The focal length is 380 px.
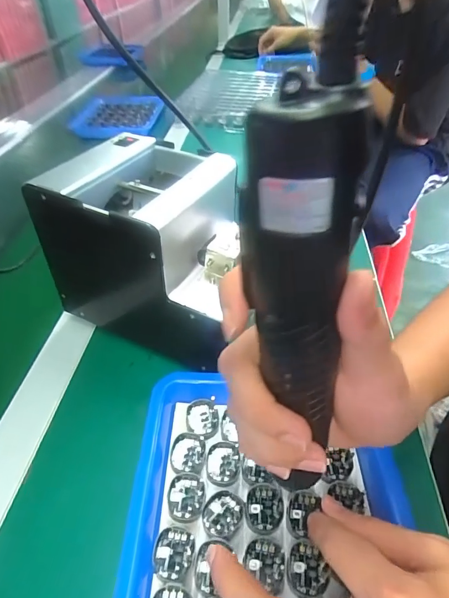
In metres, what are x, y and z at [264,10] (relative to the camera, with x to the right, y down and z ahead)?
(0.242, -1.746, 2.311)

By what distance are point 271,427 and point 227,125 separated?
0.767 meters

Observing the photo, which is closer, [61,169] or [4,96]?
[61,169]

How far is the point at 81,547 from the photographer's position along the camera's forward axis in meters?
0.271

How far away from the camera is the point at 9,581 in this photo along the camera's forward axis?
24.7 centimetres

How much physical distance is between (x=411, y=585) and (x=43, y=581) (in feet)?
0.749

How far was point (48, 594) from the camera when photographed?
0.248 meters

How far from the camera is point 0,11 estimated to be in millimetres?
1375

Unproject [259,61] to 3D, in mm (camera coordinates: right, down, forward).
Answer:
(112, -774, 1243)

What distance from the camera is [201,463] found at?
0.890 ft

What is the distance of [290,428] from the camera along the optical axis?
0.166 m

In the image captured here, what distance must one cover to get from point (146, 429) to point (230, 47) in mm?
1487

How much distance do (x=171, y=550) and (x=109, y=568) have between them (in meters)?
0.070

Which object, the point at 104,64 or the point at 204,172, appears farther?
the point at 104,64

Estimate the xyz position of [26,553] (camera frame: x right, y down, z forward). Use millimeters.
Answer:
(-135, 174, 261)

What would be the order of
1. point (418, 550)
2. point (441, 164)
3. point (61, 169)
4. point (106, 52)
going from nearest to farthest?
point (418, 550) → point (61, 169) → point (441, 164) → point (106, 52)

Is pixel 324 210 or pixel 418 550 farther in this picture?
pixel 418 550

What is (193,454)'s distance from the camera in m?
0.275

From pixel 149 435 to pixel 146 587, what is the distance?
93 mm

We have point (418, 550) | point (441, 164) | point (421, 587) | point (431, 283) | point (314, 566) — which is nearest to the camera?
point (421, 587)

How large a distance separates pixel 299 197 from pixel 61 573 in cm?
29.1

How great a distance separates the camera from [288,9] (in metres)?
1.969

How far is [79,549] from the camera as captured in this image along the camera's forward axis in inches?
10.65
